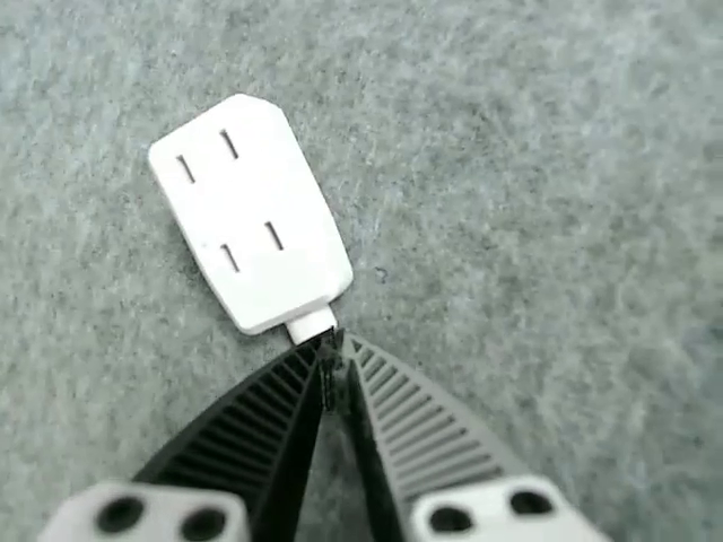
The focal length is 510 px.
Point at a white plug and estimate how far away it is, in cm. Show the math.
Position in the image: (234, 175)
Edges: (193, 254), (321, 193)
Apparent size = sqrt((321 - 193)**2 + (254 - 193)**2) = 142 px
Actual size ~ 3.2 cm
Depth = focal length * actual size / apparent size = 510 * 3.2 / 142 = 11.5 cm
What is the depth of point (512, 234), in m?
0.108
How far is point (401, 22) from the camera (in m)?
0.120
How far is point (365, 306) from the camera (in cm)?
11.8
